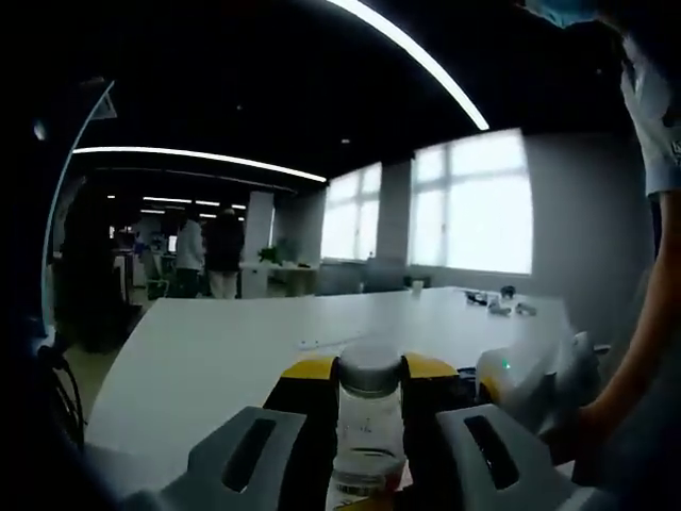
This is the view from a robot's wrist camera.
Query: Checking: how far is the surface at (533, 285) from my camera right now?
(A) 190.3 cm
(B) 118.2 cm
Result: A
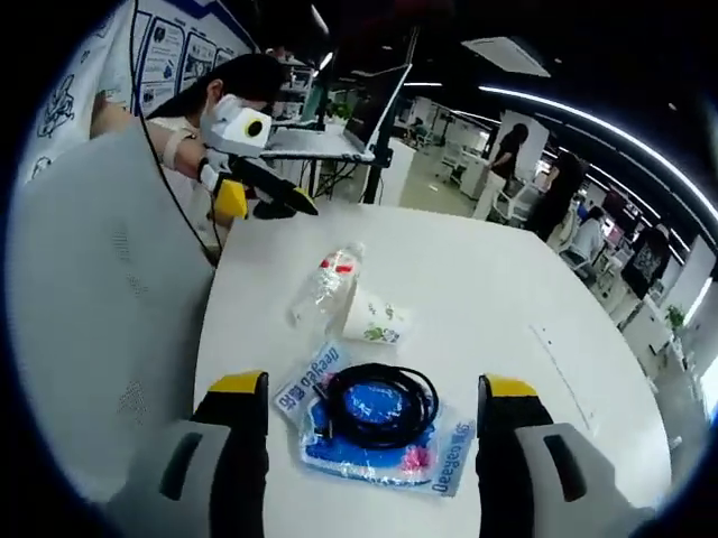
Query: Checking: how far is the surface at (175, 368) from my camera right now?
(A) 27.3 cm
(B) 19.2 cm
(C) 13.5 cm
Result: B
